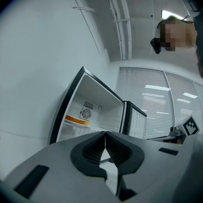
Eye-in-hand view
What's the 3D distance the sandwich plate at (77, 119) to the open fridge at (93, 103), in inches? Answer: Around 11.3in.
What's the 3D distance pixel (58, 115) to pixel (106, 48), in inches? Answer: Around 68.8in.
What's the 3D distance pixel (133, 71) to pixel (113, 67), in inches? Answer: Around 20.7in.
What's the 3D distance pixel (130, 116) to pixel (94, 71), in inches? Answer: Around 32.3in.
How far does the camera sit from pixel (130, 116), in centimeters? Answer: Its depth is about 41.6cm.
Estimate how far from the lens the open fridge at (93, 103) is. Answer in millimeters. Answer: The depth is 531mm.
